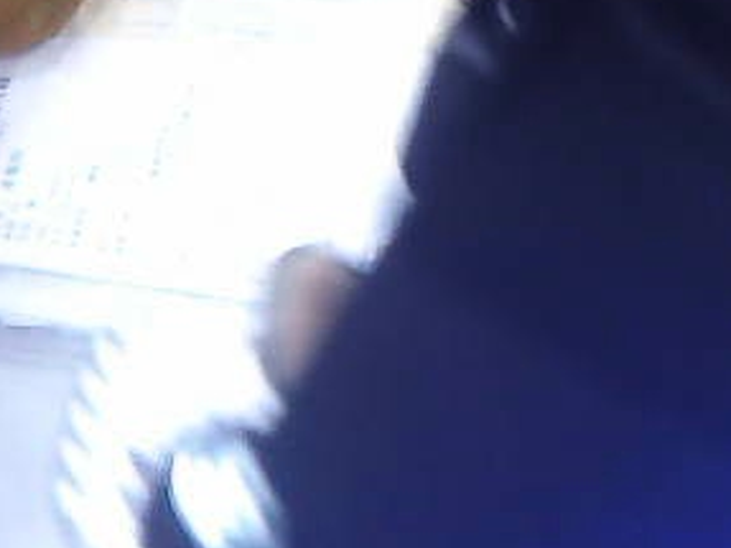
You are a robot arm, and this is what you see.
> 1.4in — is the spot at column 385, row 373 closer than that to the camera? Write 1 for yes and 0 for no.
0
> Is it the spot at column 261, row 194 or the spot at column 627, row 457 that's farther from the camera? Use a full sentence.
Of the spot at column 261, row 194 and the spot at column 627, row 457, the camera is farther from the spot at column 261, row 194.
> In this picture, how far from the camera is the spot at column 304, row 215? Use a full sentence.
The spot at column 304, row 215 has a depth from the camera of 13.4in.
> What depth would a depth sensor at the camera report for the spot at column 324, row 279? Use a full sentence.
The distance from the camera to the spot at column 324, row 279 is 3.5in.
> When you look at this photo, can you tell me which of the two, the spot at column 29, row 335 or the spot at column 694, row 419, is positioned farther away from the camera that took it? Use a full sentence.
Of the spot at column 29, row 335 and the spot at column 694, row 419, the more distant from the viewpoint is the spot at column 29, row 335.
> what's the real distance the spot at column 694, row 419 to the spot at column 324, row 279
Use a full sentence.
The spot at column 694, row 419 and the spot at column 324, row 279 sit about 1.2in from each other.
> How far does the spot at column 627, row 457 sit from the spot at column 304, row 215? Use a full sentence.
The actual distance between the spot at column 304, row 215 and the spot at column 627, row 457 is close to 10.4in.
